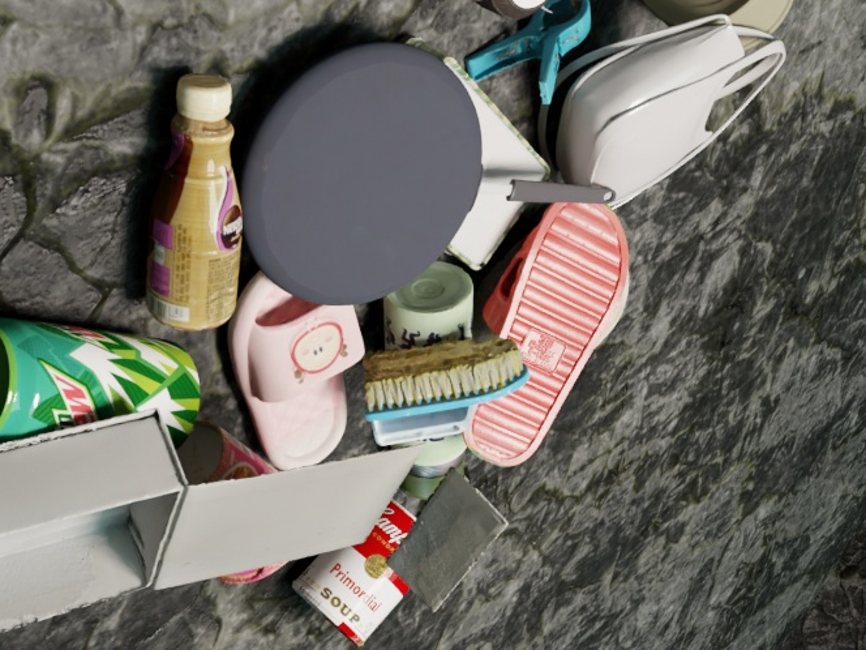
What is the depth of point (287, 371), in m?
0.907
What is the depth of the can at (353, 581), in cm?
111.8
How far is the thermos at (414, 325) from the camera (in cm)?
106.5
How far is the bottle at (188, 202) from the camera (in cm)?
77.7
